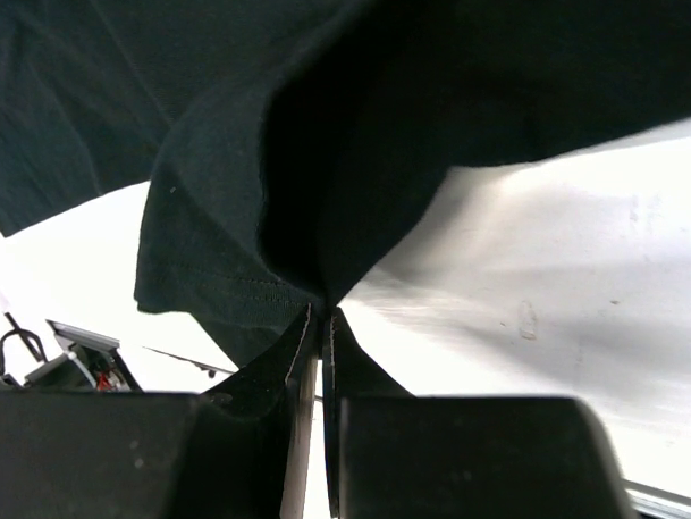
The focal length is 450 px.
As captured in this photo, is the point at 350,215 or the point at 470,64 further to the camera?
the point at 350,215

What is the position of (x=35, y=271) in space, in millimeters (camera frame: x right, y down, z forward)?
(-347, 14, 489)

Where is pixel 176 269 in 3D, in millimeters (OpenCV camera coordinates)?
(-84, 5, 220)

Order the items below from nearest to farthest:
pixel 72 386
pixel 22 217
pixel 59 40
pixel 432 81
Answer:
pixel 432 81 < pixel 59 40 < pixel 22 217 < pixel 72 386

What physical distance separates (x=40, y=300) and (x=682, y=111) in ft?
2.115

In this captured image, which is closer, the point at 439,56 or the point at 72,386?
the point at 439,56

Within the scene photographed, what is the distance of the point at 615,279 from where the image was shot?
111mm

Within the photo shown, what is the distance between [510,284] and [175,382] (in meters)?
0.313

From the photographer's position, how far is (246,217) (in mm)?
167

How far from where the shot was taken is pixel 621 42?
89mm

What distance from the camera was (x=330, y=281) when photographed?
6.54 inches

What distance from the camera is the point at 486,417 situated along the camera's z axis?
0.032 meters

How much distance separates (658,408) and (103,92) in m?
0.265

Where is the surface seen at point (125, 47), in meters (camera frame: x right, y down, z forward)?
(-0.095, -0.091, 0.191)

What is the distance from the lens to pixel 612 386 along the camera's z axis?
126mm

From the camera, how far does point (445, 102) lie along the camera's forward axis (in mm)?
117

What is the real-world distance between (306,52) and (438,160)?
0.161 feet

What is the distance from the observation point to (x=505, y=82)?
10.6 cm

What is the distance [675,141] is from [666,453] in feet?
0.297

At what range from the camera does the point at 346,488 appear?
2.9 centimetres

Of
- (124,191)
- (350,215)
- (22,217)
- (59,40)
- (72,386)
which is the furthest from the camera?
(72,386)

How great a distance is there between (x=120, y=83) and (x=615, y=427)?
0.799ft
